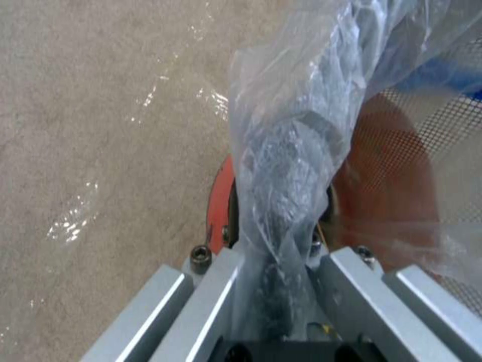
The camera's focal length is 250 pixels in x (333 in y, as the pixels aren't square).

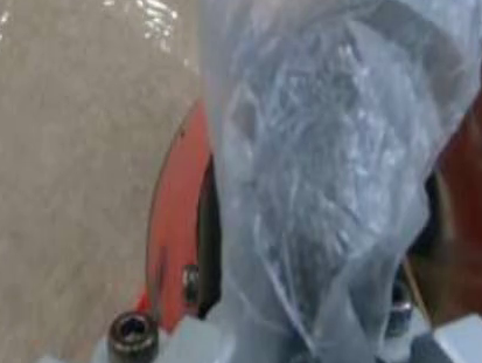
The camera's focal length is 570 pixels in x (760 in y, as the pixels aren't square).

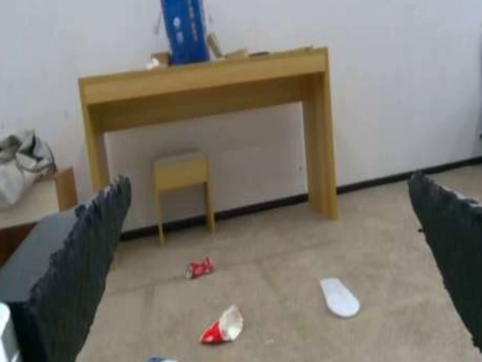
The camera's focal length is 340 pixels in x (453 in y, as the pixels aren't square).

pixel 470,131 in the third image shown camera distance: 275.7cm
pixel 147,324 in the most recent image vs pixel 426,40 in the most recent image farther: pixel 426,40 in the most recent image
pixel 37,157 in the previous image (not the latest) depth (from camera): 47.5cm
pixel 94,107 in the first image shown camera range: 42.4cm
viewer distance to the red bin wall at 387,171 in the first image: 21.5cm
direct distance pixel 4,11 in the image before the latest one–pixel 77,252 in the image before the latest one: 18.2cm
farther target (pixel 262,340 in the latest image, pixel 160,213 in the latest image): pixel 160,213 in the latest image
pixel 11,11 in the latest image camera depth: 207.7cm
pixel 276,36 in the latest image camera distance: 238.9cm
